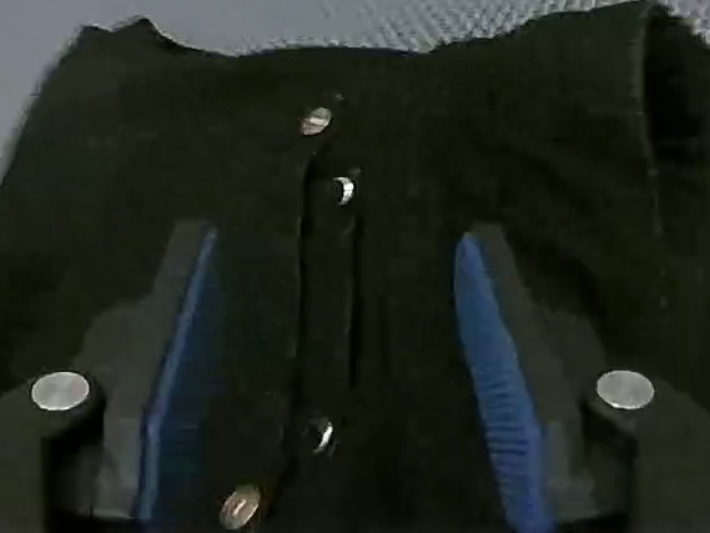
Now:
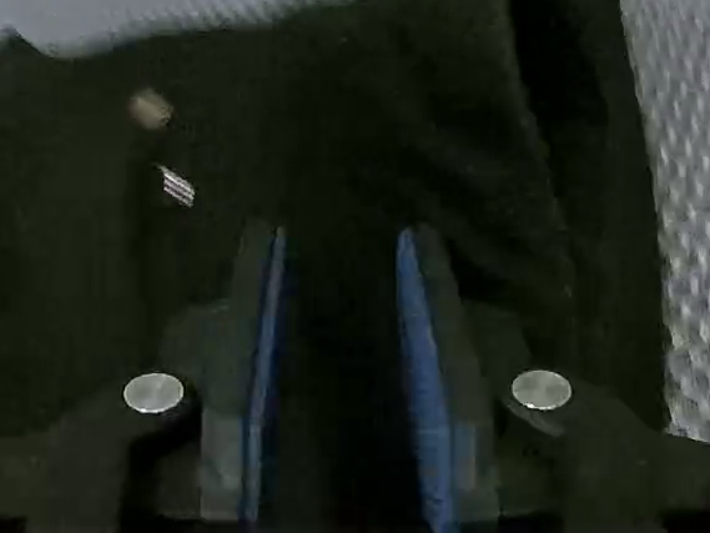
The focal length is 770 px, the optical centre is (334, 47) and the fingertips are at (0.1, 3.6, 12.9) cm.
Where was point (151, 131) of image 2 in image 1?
[314, 140]
